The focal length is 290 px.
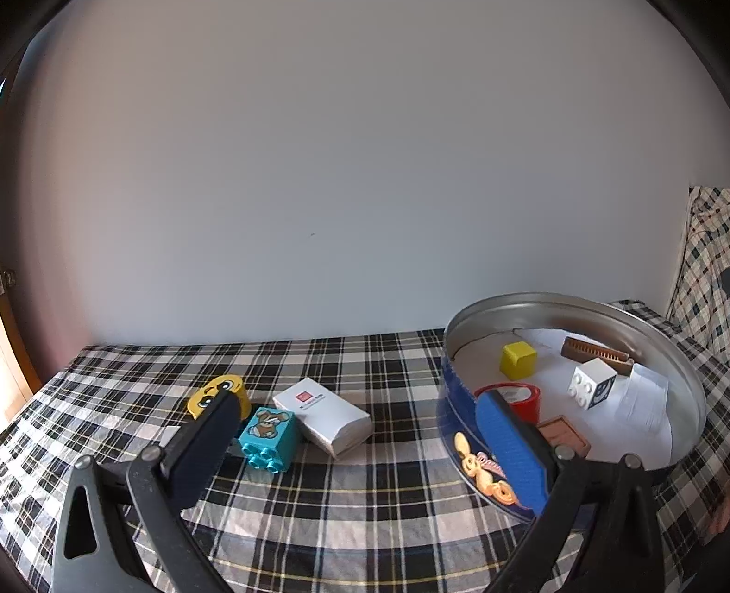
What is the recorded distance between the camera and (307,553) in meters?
0.116

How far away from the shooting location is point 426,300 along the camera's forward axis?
14.70 inches

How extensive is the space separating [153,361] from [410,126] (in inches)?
18.78

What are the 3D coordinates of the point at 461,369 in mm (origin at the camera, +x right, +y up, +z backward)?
(96, -72, -266)

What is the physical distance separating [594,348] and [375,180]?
0.338m

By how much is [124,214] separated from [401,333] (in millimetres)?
464

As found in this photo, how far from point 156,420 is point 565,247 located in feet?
1.896

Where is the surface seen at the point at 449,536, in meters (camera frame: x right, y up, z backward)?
(0.054, -0.145, -0.123)

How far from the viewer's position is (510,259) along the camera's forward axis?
358 mm

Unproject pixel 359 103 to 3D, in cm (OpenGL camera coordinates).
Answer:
(-0.5, 23.4, -28.8)

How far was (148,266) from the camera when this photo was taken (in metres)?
0.342

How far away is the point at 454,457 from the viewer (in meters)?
0.178

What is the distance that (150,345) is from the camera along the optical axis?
1.239 ft

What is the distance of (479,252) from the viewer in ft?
1.162

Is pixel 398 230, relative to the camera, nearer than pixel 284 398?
No

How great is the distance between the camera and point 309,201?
0.329m

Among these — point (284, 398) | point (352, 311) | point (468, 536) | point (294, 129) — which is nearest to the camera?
point (468, 536)

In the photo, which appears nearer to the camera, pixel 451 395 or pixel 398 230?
pixel 451 395

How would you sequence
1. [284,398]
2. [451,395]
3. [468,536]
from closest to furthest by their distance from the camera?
1. [468,536]
2. [451,395]
3. [284,398]

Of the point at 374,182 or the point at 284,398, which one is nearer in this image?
the point at 284,398

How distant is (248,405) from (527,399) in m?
0.241

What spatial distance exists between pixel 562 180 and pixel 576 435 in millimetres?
341

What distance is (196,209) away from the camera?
0.322m
